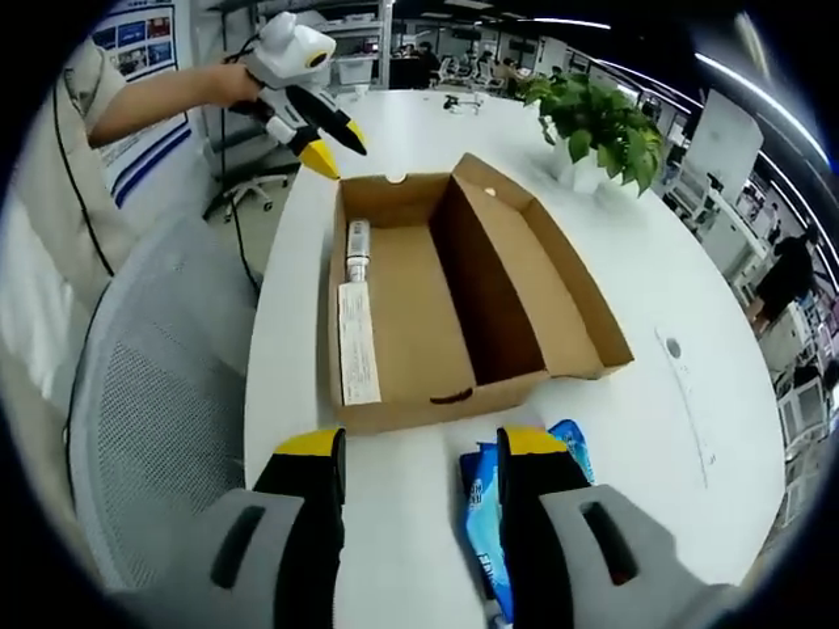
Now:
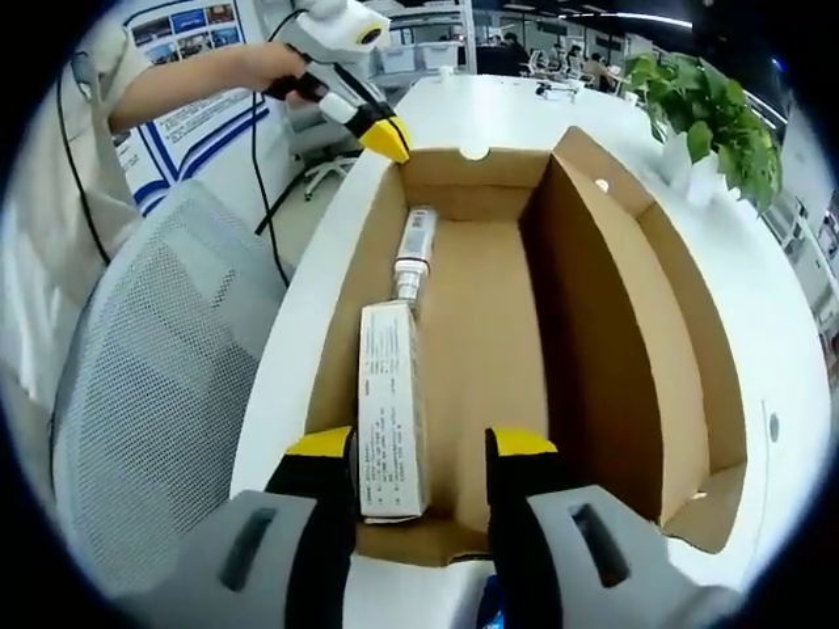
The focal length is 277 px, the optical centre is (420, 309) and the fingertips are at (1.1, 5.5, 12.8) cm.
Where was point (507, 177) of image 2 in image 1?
[420, 193]
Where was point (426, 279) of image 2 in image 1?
[369, 269]
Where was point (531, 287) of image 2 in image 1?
[442, 268]
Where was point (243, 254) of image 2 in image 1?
[221, 268]
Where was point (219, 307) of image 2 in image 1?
[204, 313]
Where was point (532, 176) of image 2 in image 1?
[438, 190]
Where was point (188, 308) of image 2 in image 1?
[180, 315]
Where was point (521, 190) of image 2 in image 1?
[429, 200]
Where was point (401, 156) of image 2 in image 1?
[334, 175]
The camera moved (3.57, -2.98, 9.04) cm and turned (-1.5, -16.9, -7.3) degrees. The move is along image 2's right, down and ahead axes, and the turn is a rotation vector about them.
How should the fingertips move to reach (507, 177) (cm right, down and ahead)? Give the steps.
Same point in image 1: (420, 193)
Lens distortion: too large to triangulate
Estimated depth ≈ 23.8 cm
Right of the camera ≈ 8.5 cm
Down from the camera ≈ -12.9 cm
From the fingertips = (right, down, depth) - fingertips = (8.5, -12.9, 23.8) - (1.1, 5.5, 12.8) = (7.4, -18.4, 11.0) cm
Between the fingers? no
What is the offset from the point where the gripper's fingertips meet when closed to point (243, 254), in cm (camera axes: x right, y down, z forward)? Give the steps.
Same point in image 1: (221, 268)
Lens distortion: too large to triangulate
Estimated depth ≈ 23.7 cm
Right of the camera ≈ -18.1 cm
Down from the camera ≈ -5.6 cm
From the fingertips = (right, down, depth) - fingertips = (-18.1, -5.6, 23.7) - (1.1, 5.5, 12.8) = (-19.2, -11.1, 10.9) cm
Between the fingers? no
